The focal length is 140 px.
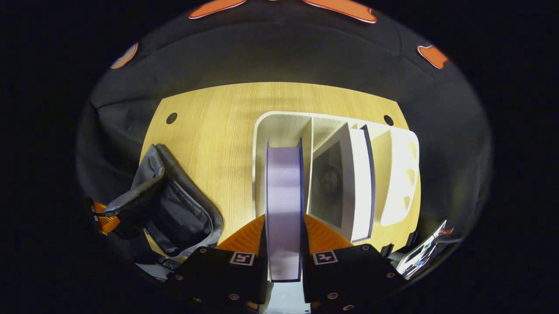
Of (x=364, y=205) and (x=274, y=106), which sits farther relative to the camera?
(x=274, y=106)

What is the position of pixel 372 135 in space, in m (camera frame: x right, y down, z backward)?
(0.193, -0.060, -0.246)

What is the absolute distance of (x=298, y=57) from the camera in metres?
0.284

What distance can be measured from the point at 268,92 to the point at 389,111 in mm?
502

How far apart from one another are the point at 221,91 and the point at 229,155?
29.7 centimetres

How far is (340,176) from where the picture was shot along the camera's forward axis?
164 millimetres

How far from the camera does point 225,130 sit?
1.304ft

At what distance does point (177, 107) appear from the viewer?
421 mm

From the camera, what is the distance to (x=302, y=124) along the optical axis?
0.763 feet

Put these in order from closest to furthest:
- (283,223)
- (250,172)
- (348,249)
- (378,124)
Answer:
(348,249), (283,223), (378,124), (250,172)

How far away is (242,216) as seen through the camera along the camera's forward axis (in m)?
0.339

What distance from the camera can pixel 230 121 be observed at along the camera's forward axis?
405 millimetres

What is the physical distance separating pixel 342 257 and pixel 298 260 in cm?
6.3

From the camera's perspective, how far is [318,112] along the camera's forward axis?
1.337 feet

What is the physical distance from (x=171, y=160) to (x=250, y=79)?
1.340 feet

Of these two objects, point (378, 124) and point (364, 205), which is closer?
point (364, 205)

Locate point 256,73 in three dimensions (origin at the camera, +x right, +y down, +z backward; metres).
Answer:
(-0.081, -0.328, -0.380)
